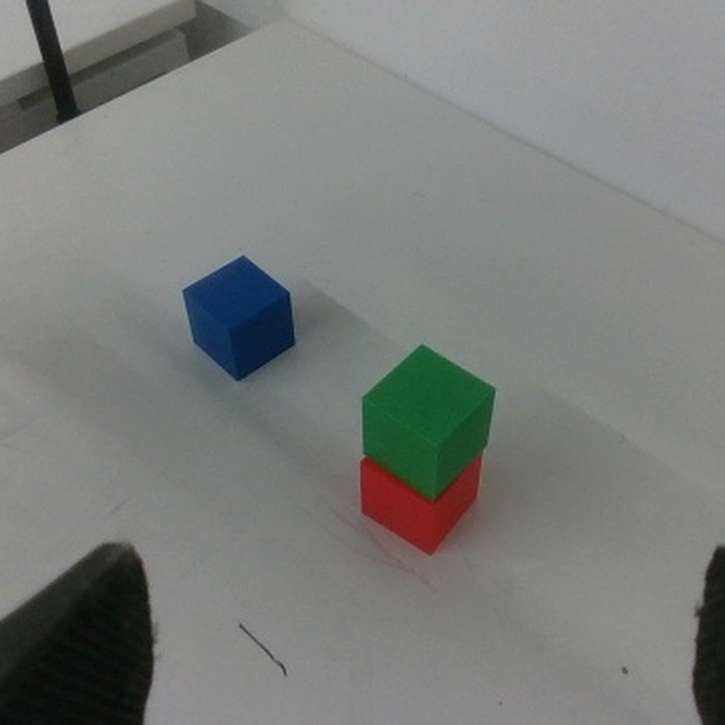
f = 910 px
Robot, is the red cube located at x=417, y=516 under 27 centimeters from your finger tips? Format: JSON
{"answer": false}
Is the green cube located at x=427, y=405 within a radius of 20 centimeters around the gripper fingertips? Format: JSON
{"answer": false}
